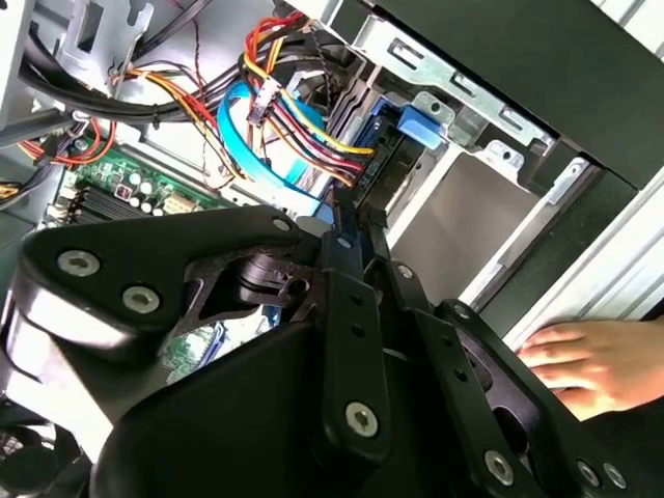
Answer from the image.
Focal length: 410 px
Estimate depth: the grey metal cage located at 466,208. Report lengths in cm. No need to be exact.
26 cm
Give me the range from the camera to the disk located at 398,156. Report lengths in cm. No need to be exact.
17 cm
how far past pixel 24,331 is pixel 244,188, depth-wise
Report lengths in cm. No need to be exact.
26 cm
